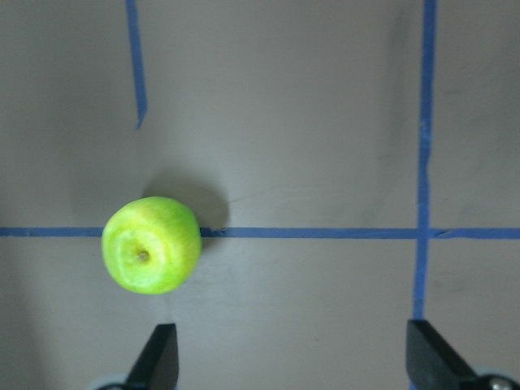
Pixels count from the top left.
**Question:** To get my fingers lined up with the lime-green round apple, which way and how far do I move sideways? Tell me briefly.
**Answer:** Close to 100 mm to the left.

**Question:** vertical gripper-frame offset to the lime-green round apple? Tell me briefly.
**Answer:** Moving 6 mm up aligns it.

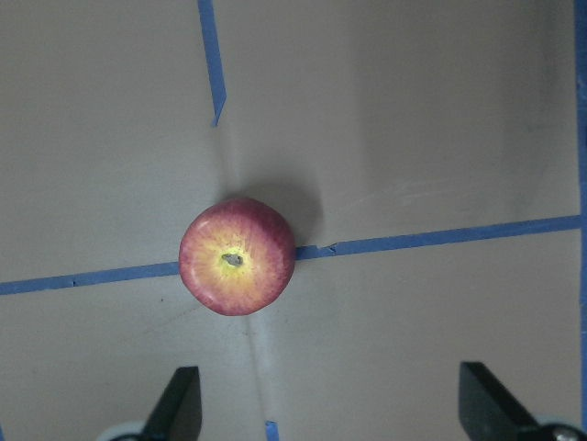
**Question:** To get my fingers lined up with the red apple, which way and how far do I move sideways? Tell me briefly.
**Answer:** Close to 47 mm to the left.

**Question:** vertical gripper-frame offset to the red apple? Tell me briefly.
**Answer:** Moving 30 mm up aligns it.

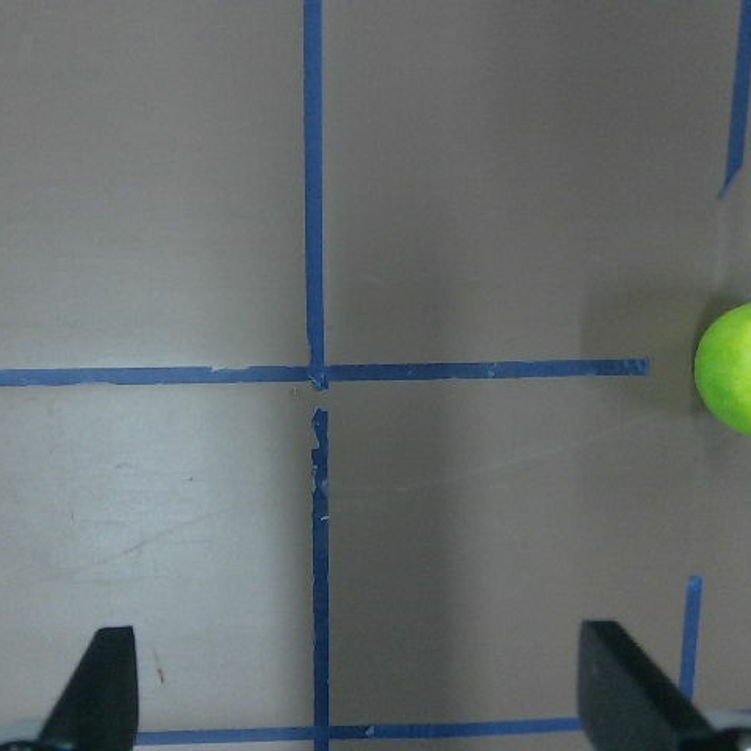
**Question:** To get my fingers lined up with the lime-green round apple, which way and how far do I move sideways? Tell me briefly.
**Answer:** Close to 223 mm to the right.

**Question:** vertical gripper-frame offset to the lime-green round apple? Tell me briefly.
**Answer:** Moving 37 mm up aligns it.

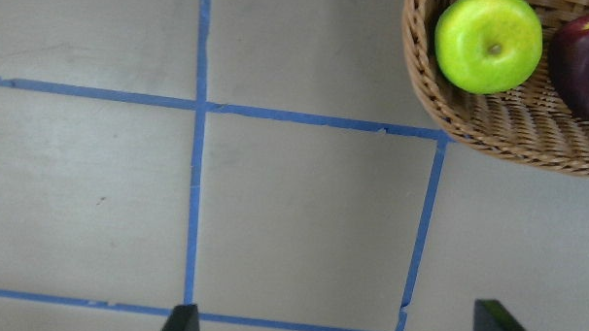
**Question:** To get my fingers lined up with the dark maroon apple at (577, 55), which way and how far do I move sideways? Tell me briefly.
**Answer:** Close to 205 mm to the right.

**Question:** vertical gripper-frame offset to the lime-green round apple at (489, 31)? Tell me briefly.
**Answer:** Moving 127 mm up aligns it.

